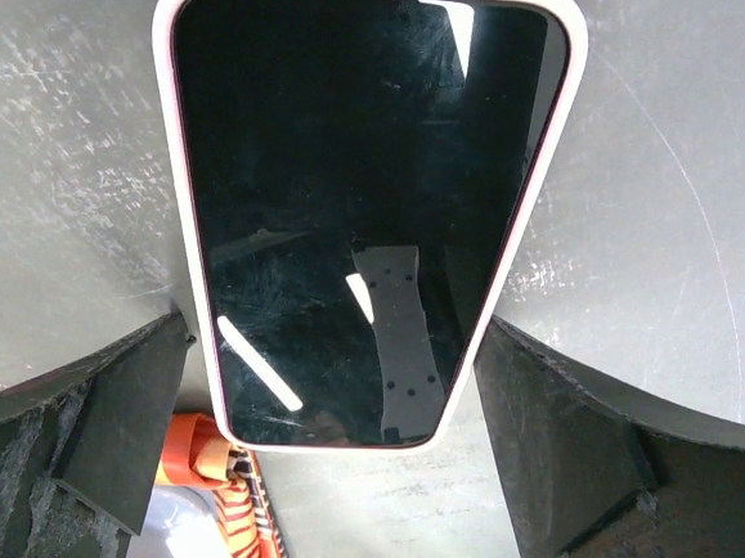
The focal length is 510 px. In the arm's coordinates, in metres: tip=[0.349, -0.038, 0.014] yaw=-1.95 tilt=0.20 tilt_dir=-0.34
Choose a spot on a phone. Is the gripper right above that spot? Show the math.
Phone: at (364, 108)
Going straight down, the gripper lands at: (328, 322)
Offset right in the image ~ 0.009 m
Offset up in the image ~ 0.070 m
Image right, in the arm's axes = (cos(yaw), sin(yaw)) = (cos(-1.95), sin(-1.95)) = (-0.370, -0.929)
Image up, in the arm's axes = (-sin(yaw), cos(yaw)) = (0.929, -0.370)
Move = offset right * image right + offset up * image up = 0.009 * (-0.370, -0.929) + 0.070 * (0.929, -0.370) = (0.062, -0.034) m
Target = tip + move = (0.349, -0.038) + (0.062, -0.034) = (0.411, -0.072) m
Distance to move = sqrt(0.062**2 + (-0.034)**2) = 0.071 m
Lined up (within 0.02 m)? 0.071 >= 0.02, so no
